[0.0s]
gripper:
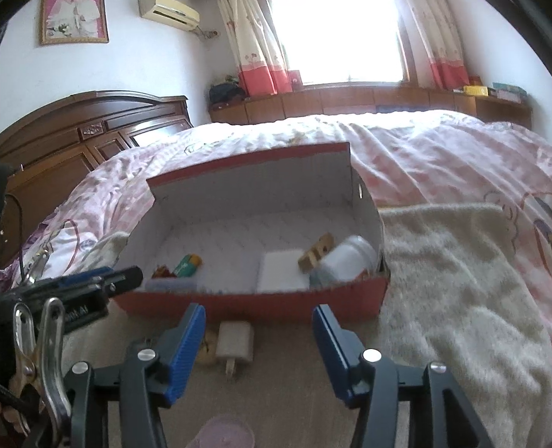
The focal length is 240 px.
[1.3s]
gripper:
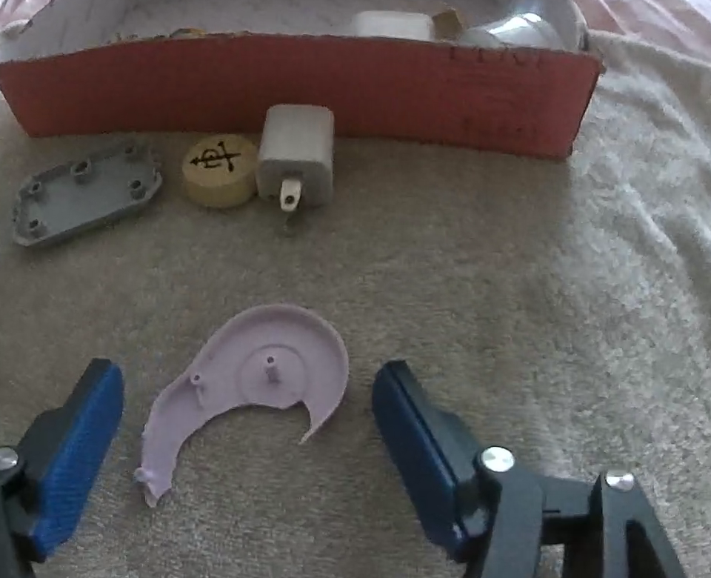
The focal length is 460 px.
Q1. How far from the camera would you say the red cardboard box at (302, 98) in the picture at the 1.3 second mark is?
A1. 163 mm.

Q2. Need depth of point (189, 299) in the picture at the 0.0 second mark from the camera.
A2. 174 mm.

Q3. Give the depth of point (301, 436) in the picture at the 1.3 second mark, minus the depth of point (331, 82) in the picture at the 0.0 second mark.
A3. -2204 mm.

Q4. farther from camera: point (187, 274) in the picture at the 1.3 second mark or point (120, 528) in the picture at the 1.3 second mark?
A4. Point (187, 274) in the picture at the 1.3 second mark.

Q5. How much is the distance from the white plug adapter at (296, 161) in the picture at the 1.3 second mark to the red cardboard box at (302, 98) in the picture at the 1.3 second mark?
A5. 38 mm.

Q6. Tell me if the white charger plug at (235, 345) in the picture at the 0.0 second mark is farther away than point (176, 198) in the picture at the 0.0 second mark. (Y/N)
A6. N.

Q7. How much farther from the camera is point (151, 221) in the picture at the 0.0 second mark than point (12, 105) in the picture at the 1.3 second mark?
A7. 139 mm.

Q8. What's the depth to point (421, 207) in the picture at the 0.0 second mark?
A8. 257 mm.

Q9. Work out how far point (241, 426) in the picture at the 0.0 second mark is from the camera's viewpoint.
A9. 121 mm.

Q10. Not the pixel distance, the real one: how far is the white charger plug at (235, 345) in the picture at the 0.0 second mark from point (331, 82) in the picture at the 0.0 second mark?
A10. 2856 mm.

